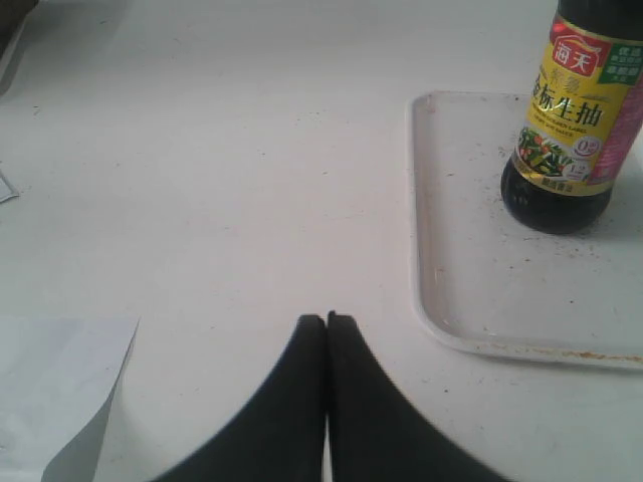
Check which of the point at column 395, row 42 and the tray at pixel column 442, row 302 is farther from the camera.
=> The point at column 395, row 42
Is the point at column 81, row 20 set back farther from the camera than the point at column 476, row 372? (Y/N)
=> Y
Say which is more distant from the camera: the point at column 356, row 216 or the point at column 97, row 442.
=> The point at column 356, row 216
Checking: how far is the tray at pixel column 442, row 302 from the label at pixel column 578, row 111 (inches)?
=> 4.9 inches
Tell me the distance between the camera and the label at pixel column 578, row 111. In inches, please.
=> 10.3 inches
Say whether the point at column 405, row 354 is located less than 20 inches from the camera that shot this. (Y/N)
=> Y
depth from camera for the point at column 122, row 389
In inches, please.
=> 9.8 inches
